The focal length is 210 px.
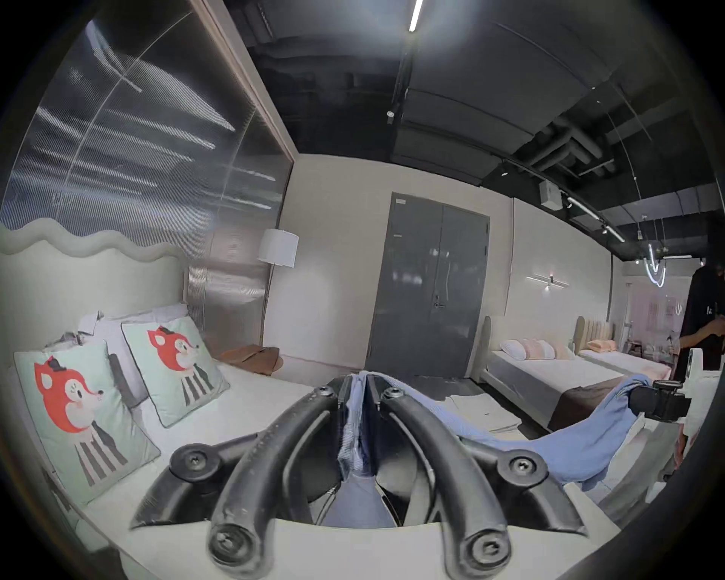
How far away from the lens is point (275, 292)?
2.572m

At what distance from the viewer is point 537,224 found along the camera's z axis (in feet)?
8.579

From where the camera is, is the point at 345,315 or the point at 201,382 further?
the point at 345,315

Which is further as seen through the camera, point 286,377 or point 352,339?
point 352,339

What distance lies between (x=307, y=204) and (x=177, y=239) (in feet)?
6.022

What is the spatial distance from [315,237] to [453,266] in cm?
181.0

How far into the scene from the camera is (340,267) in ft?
8.525

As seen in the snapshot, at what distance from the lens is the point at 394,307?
2.633m

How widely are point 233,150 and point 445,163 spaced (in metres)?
2.398

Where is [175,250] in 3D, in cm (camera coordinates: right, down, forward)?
(-110.3, -23.2, 92.7)

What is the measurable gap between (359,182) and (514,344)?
2.889 meters

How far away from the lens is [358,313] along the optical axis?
103.16 inches

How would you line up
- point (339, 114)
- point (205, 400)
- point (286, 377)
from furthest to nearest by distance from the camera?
point (339, 114) → point (286, 377) → point (205, 400)

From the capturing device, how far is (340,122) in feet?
8.380

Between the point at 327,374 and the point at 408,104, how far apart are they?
296.7cm

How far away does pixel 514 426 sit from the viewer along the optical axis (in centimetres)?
72.5

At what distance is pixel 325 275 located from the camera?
2594mm

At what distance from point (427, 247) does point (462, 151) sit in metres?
1.283

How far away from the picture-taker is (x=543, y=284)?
2.637 meters

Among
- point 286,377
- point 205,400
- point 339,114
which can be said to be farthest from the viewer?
point 339,114

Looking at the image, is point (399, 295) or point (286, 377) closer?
point (286, 377)

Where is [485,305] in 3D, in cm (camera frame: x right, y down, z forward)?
(168.2, 22.2, 265.6)

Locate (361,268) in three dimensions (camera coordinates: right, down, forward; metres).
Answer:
(-0.019, -0.256, 2.608)
